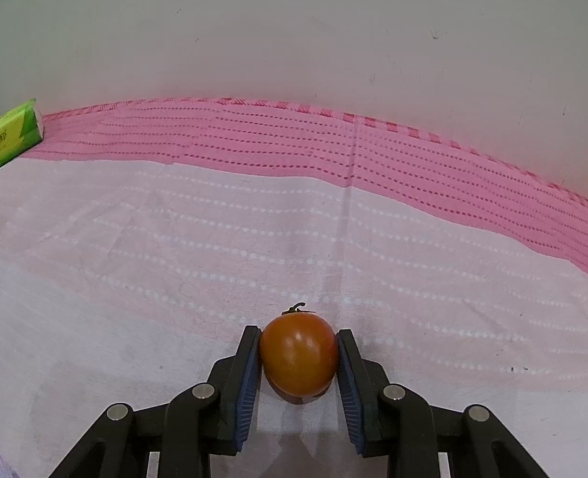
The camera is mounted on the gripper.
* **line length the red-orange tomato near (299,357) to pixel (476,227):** 17.9 centimeters
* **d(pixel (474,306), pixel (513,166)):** 26.2 centimeters
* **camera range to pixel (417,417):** 6.0 centimeters
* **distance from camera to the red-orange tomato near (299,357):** 9.4 centimeters
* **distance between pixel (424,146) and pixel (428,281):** 18.3 centimeters
